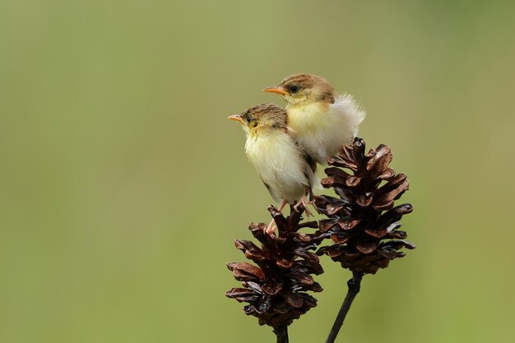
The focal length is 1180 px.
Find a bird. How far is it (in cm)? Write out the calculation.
Position in the image: (276, 156)
Edges: (255, 107), (308, 215)
Span in pixels = √((308 - 255)² + (215 - 107)²) = 120 px
Physical span ≈ 6.3 cm
Distance = focal length × physical span / span in pixels = 1180 × 6.3 / 120 = 62.0 cm
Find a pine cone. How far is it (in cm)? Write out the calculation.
Position in the image: (363, 209)
Edges: (359, 138), (364, 271)
Span in pixels = √((364 - 359)² + (271 - 138)²) = 133 px
Physical span ≈ 6.2 cm
Distance = focal length × physical span / span in pixels = 1180 × 6.2 / 133 = 55.0 cm
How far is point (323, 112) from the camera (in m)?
0.61
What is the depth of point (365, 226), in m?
0.55
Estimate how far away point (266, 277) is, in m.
0.56
